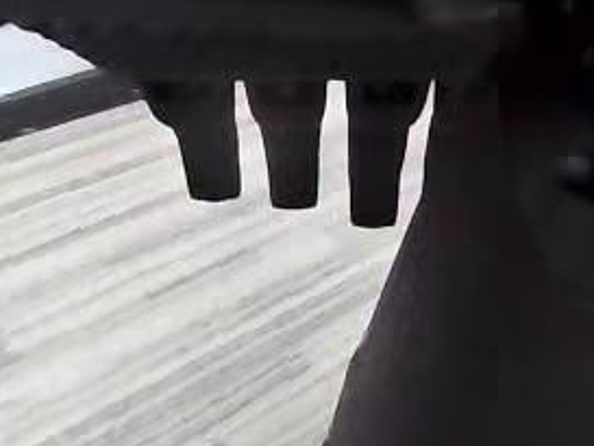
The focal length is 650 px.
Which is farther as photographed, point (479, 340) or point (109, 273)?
point (109, 273)

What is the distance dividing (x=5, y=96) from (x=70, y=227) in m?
0.164

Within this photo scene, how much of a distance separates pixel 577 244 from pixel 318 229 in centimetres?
71.6

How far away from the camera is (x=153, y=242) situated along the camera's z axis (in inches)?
28.86

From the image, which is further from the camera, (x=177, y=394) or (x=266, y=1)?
(x=177, y=394)

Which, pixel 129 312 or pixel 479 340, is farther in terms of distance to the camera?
pixel 129 312

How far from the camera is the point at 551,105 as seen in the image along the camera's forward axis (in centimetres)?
5.1

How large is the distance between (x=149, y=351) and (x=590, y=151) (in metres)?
0.650

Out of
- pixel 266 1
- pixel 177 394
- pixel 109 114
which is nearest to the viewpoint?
pixel 266 1

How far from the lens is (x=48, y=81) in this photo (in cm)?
77.8

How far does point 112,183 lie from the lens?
30.30 inches

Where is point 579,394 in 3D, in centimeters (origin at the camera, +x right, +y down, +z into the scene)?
(2.7, 1.6, 5.9)

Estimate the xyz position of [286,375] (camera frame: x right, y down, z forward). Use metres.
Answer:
(-0.010, 0.156, 0.664)

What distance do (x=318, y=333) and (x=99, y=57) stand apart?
64.6cm

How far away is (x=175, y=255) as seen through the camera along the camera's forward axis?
2.387 feet

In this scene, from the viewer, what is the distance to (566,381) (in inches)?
2.32

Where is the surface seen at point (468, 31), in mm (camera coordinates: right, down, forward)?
(14, -15, 52)

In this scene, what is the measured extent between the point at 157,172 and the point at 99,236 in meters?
0.105

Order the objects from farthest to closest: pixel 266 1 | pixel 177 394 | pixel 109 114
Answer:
pixel 109 114 > pixel 177 394 > pixel 266 1

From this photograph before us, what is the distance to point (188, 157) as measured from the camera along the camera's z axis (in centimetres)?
12.8

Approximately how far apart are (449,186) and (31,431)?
0.632 meters

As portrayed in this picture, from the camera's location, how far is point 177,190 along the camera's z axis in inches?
30.56

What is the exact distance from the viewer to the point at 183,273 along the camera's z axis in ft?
2.351
